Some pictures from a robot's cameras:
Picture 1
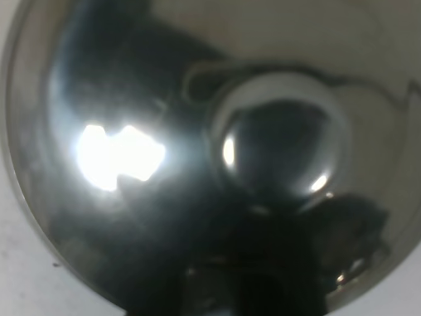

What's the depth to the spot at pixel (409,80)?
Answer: 18.2 cm
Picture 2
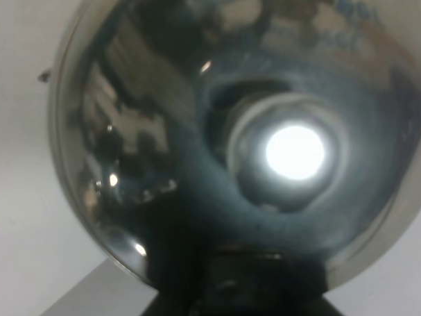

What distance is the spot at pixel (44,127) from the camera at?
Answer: 23.3 cm
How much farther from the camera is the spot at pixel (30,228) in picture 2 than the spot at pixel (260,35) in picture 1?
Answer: 12.9 cm
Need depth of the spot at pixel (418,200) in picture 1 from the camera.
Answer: 18.7 cm
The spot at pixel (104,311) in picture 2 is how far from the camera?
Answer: 44.0 cm
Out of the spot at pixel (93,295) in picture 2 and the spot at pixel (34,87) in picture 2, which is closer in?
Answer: The spot at pixel (34,87) in picture 2
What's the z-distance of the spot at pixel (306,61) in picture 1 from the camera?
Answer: 17.6 cm
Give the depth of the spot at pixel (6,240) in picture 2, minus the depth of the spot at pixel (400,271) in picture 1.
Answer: 10.6 cm
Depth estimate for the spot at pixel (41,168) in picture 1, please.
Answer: 17.0 cm
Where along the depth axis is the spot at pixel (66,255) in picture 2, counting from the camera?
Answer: 36.7 cm
